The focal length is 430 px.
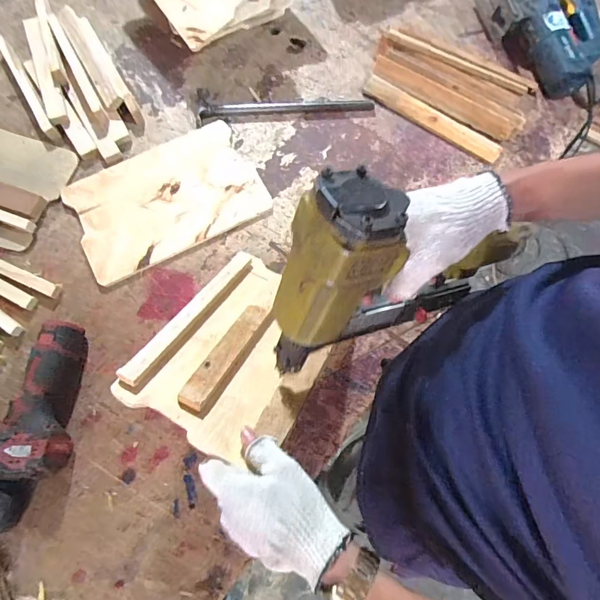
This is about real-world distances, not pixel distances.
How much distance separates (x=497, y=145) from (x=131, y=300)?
62.2cm

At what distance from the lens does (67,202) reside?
65.9cm

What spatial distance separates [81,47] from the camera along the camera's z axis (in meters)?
0.714

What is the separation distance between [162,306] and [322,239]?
1.290ft

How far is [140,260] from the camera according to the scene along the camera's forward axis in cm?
62.5

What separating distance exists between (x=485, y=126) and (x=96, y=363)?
696mm

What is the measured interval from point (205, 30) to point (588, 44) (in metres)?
0.613

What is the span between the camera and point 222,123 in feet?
2.307

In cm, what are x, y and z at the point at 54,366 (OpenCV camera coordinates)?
(-31.5, 8.5, 54.5)

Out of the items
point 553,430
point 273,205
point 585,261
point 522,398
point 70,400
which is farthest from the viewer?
point 273,205

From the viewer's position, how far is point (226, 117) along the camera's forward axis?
0.710 metres

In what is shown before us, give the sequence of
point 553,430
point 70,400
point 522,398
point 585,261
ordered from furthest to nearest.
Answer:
point 70,400 > point 585,261 > point 522,398 > point 553,430

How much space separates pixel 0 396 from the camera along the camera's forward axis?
574 millimetres

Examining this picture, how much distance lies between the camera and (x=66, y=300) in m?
0.616

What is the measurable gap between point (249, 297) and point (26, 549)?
1.329 ft

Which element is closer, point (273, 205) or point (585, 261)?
point (585, 261)

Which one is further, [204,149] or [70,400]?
[204,149]

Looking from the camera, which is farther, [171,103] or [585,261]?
[171,103]

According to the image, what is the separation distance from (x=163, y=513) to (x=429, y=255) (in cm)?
45.1

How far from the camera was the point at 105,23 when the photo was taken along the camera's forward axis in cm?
77.5

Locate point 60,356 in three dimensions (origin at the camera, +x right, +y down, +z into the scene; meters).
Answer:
(-0.310, 0.073, 0.553)

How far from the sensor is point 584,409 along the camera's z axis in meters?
0.240

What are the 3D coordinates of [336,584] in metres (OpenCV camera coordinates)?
(0.029, 0.222, 0.331)
